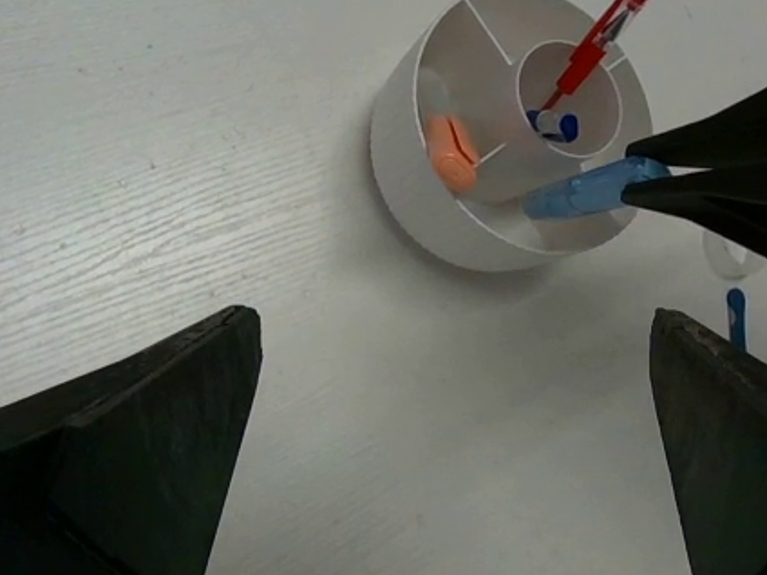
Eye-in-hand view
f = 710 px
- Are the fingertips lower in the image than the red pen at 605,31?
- Yes.
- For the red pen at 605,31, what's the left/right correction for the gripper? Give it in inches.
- Something like 3 in right.
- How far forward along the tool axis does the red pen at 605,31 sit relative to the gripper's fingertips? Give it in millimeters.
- The red pen at 605,31 is 218 mm ahead.
